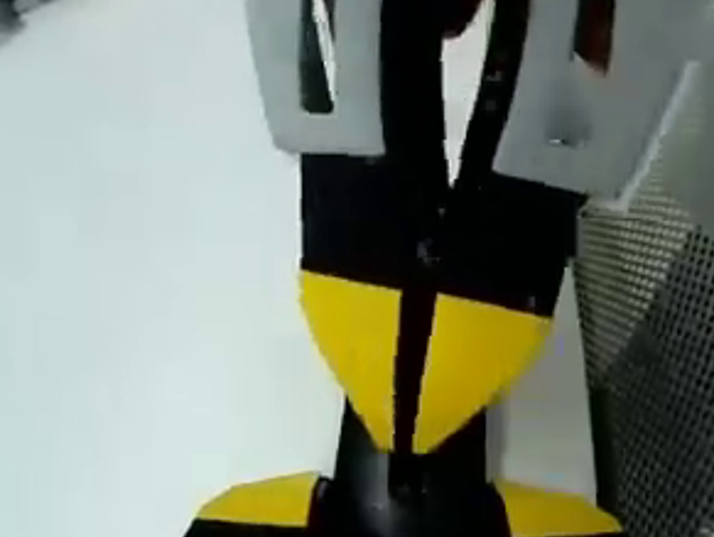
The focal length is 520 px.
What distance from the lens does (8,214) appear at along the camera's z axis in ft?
0.681

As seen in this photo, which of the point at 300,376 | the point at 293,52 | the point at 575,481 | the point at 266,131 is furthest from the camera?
the point at 266,131

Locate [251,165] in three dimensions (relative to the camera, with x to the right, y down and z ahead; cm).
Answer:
(-4.6, -4.3, 21.6)

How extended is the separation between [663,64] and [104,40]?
0.370 metres

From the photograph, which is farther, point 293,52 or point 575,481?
point 575,481

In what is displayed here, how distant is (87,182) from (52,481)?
0.139 meters

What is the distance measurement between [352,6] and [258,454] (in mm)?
116

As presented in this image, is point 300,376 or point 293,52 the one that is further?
point 300,376

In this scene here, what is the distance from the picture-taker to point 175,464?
13.6 centimetres

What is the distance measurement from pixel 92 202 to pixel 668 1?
8.74 inches

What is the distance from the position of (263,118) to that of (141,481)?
6.67 inches

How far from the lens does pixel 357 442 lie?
0.125 m

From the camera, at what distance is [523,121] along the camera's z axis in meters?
0.076

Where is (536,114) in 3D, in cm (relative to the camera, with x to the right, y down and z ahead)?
(2.8, -2.4, 7.5)

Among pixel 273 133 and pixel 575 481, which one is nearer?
pixel 273 133

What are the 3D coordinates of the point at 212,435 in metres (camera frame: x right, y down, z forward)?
(-0.043, 0.049, 0.142)

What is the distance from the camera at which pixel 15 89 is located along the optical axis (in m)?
0.289

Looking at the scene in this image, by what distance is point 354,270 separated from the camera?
0.318 feet

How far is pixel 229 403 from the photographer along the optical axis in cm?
14.8

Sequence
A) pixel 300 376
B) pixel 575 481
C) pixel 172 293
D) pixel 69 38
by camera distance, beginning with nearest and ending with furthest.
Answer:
pixel 575 481
pixel 300 376
pixel 172 293
pixel 69 38

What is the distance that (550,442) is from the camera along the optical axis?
134 millimetres

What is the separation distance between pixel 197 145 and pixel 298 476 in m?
0.169

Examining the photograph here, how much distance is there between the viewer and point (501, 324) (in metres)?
0.093
